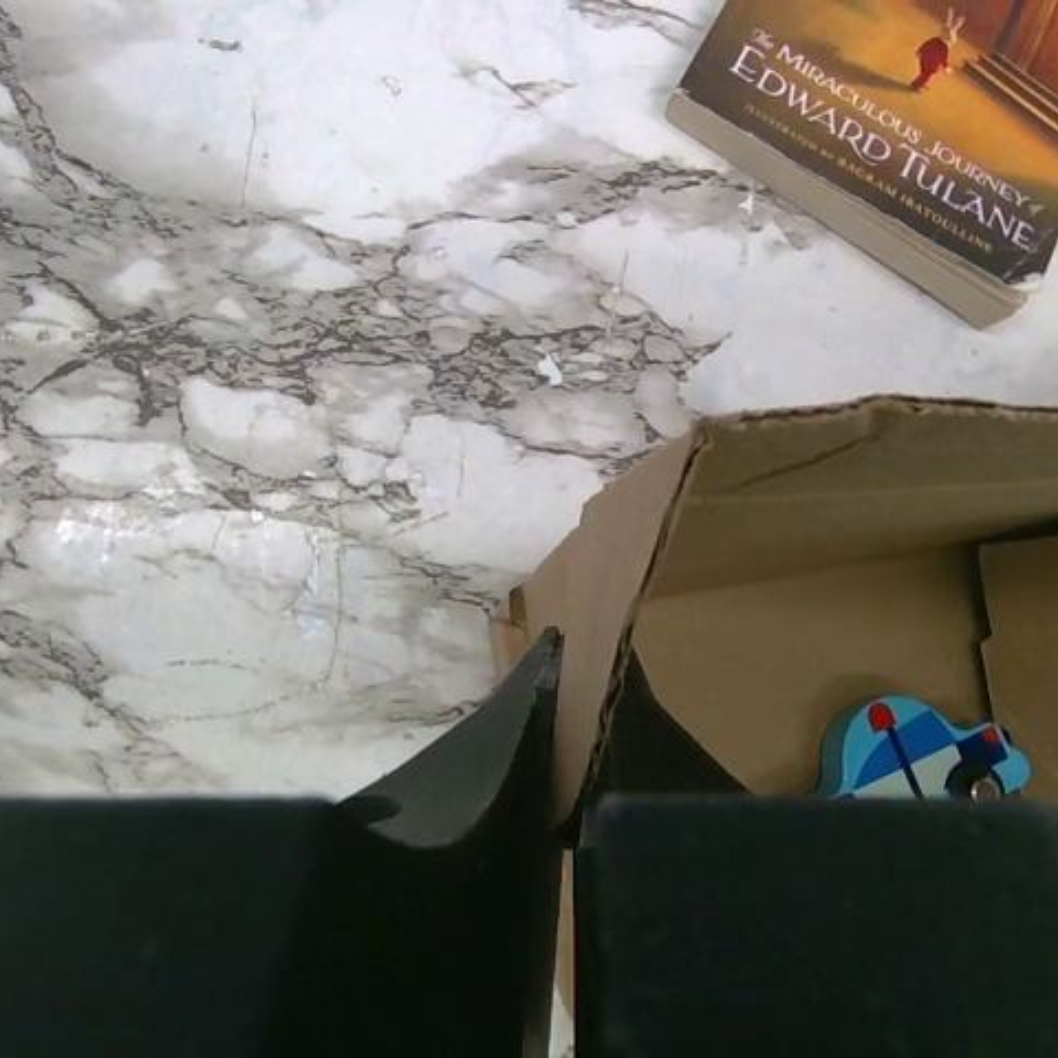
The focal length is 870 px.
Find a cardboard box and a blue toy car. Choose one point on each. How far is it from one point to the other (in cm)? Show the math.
Cardboard box: at (759, 596), depth ≈ 26.5 cm
Blue toy car: at (891, 748), depth ≈ 25.2 cm
Offset in the image plane ≈ 5.7 cm
Depth offset = 26.5 - 25.2 = 1.3 cm
Straight-line distance = √(offset in the image plane² + depth offset²) = √(5.7² + 1.3²) = 5.8 cm
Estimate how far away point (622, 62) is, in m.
0.268
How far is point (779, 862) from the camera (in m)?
0.032
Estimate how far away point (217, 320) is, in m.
0.233
